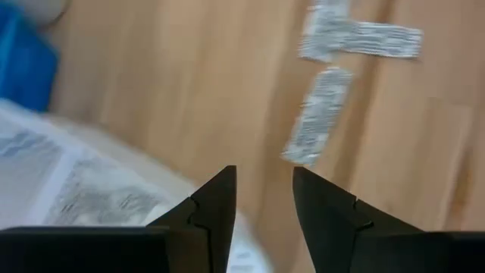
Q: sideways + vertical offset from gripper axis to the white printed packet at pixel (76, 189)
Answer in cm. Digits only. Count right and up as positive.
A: [-15.5, -5.7]
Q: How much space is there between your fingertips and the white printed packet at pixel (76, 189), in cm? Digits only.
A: 18.5
